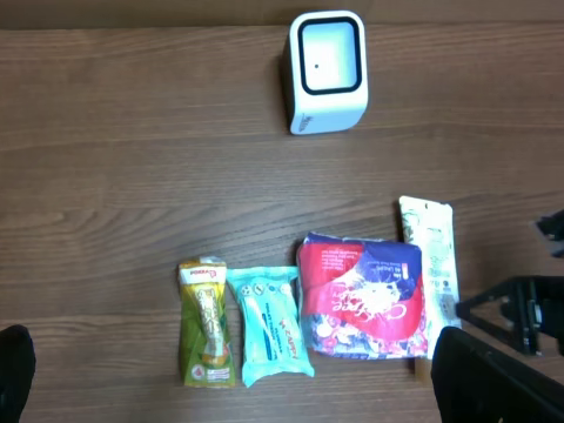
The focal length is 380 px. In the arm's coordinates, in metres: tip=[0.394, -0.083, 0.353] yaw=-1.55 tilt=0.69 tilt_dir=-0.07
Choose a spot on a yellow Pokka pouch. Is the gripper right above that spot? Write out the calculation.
Yellow Pokka pouch: pixel (206, 357)
Where the gripper would land: (202, 312)
Offset right in the picture ≈ 0.005 m
Offset up in the picture ≈ -0.045 m
Picture right, in the arm's axes = (cos(yaw), sin(yaw)) = (cos(-1.55), sin(-1.55)) = (0.021, -1.000)
Picture up, in the arm's axes = (-sin(yaw), cos(yaw)) = (1.000, 0.021)
Move = offset right * picture right + offset up * picture up = 0.005 * (0.021, -1.000) + (-0.045) * (1.000, 0.021) = (-0.045, -0.006) m
Target = tip + move = (0.394, -0.083) + (-0.045, -0.006) = (0.349, -0.089) m
Distance to move = sqrt((-0.045)^2 + (-0.006)^2) = 0.045 m
Lined up (within 0.02 m)? 0.045 >= 0.02, so no
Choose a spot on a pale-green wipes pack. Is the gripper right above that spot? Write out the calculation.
Pale-green wipes pack: pixel (261, 283)
Where the gripper would land: (202, 312)
Offset right in the picture ≈ 0.066 m
Offset up in the picture ≈ 0.033 m
Picture right, in the arm's axes = (cos(yaw), sin(yaw)) = (cos(-1.55), sin(-1.55)) = (0.021, -1.000)
Picture up, in the arm's axes = (-sin(yaw), cos(yaw)) = (1.000, 0.021)
Move = offset right * picture right + offset up * picture up = 0.066 * (0.021, -1.000) + 0.033 * (1.000, 0.021) = (0.034, -0.065) m
Target = tip + move = (0.394, -0.083) + (0.034, -0.065) = (0.428, -0.148) m
Distance to move = sqrt(0.034^2 + (-0.065)^2) = 0.073 m
Lined up (within 0.02 m)? 0.073 >= 0.02, so no
